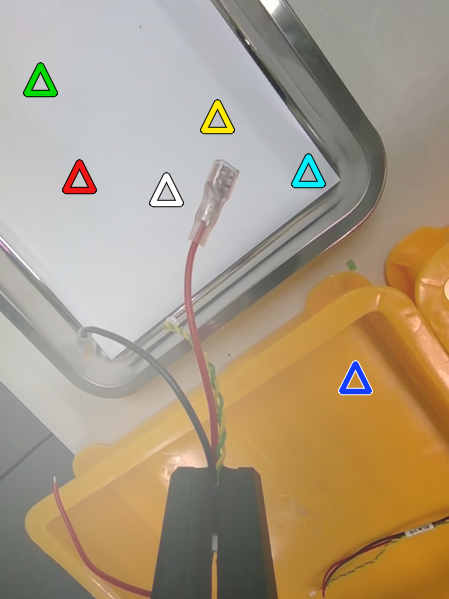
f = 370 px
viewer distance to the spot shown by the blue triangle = 27.9 cm
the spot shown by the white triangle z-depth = 24.9 cm
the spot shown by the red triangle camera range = 25.1 cm
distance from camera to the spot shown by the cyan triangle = 23.8 cm
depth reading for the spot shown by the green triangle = 23.6 cm
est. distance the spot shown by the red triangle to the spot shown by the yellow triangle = 10.1 cm
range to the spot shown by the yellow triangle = 23.4 cm
